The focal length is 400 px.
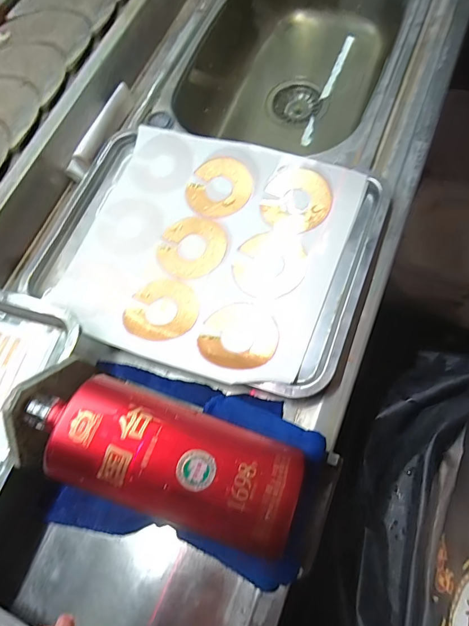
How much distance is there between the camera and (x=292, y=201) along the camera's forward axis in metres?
0.482

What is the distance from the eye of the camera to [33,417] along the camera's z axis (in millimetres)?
315

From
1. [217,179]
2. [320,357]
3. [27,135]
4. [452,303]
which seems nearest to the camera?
[320,357]

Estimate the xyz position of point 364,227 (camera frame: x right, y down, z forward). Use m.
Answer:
(0.152, -0.098, 0.456)

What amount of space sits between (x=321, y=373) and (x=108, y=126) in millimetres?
451

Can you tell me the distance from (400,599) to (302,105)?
2.258 ft

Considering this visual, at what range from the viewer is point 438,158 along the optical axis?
1.324m

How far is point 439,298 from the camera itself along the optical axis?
3.206 feet

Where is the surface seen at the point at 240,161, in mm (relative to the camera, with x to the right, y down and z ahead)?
(9, -189, 516)

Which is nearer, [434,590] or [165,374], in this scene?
[434,590]

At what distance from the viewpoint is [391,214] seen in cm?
44.2

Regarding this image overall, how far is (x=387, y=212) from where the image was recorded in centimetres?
43.9

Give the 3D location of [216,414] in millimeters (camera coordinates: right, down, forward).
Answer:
(-15, 93, 362)

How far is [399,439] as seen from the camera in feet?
1.389

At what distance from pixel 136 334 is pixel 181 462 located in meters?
0.200

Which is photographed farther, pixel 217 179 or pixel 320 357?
pixel 217 179

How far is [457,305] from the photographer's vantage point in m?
0.981

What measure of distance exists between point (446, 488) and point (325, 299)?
0.220 m

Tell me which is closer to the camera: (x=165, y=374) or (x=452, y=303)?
(x=165, y=374)

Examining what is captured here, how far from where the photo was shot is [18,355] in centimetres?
41.9

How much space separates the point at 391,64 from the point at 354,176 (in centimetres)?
22.5

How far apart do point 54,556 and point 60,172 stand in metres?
0.498

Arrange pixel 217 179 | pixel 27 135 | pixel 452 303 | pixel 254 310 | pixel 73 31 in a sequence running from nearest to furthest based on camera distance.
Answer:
1. pixel 254 310
2. pixel 217 179
3. pixel 27 135
4. pixel 73 31
5. pixel 452 303
